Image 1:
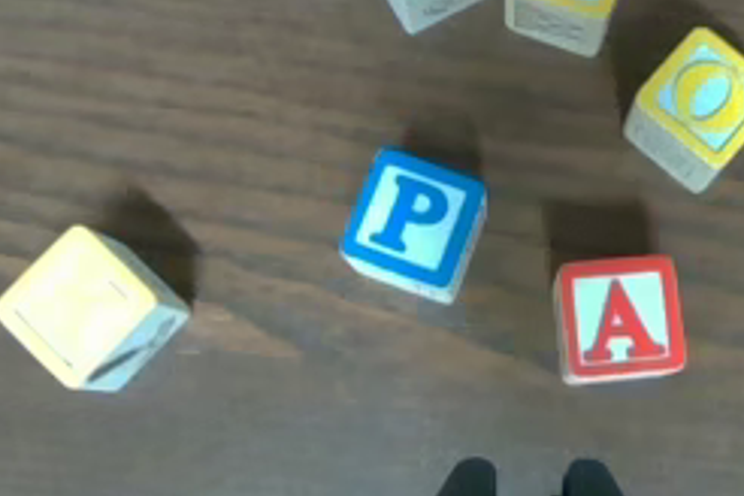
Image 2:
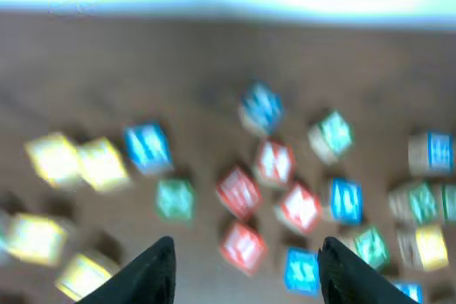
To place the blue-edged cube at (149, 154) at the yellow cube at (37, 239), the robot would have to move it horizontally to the left in the image.
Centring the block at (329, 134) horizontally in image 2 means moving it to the left.
